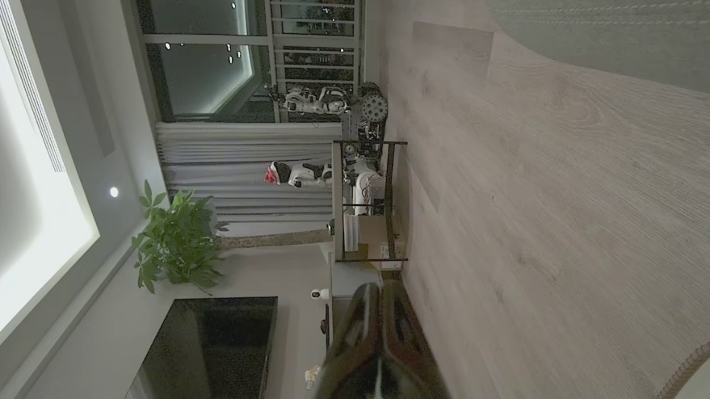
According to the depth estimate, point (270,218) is 4.25 meters from the camera.
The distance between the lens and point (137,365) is 2.63 meters.
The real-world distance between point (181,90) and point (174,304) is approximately 2.13 meters.
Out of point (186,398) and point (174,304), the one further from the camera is point (174,304).
